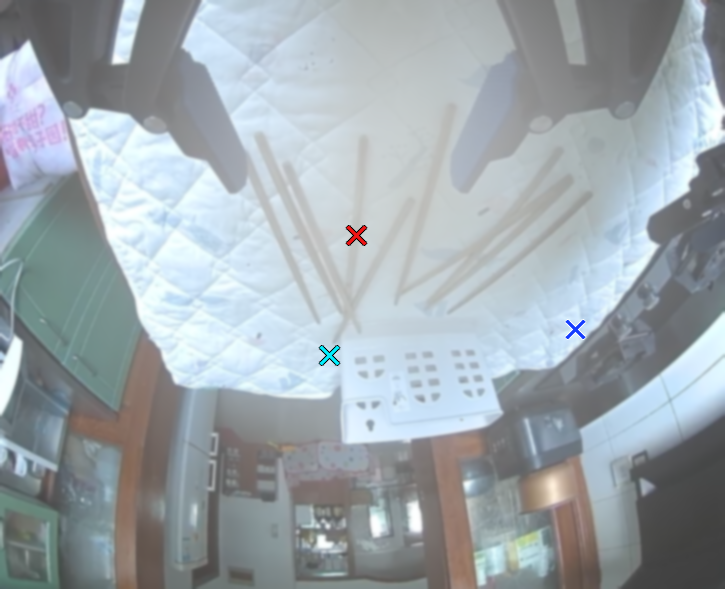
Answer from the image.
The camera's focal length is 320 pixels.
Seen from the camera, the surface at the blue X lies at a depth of 518 millimeters.
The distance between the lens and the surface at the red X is 304 millimeters.
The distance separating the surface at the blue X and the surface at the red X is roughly 486 millimeters.
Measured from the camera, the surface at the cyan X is 478 millimeters away.
